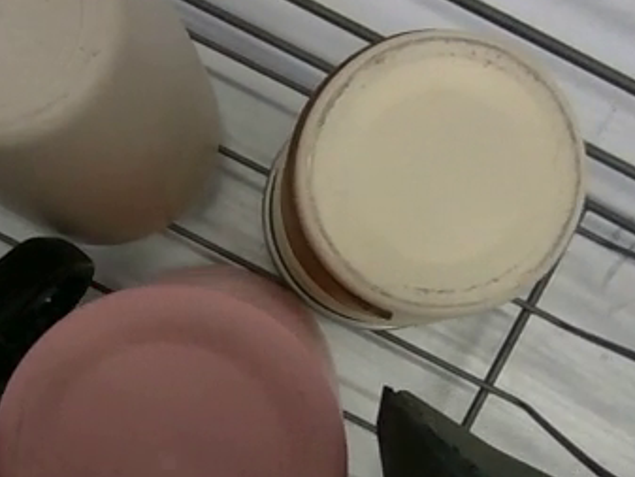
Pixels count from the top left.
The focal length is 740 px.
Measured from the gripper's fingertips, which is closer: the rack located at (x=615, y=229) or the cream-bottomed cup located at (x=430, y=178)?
the cream-bottomed cup
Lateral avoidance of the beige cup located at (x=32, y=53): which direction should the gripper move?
right
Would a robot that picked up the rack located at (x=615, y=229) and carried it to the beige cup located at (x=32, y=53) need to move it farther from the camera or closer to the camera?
closer
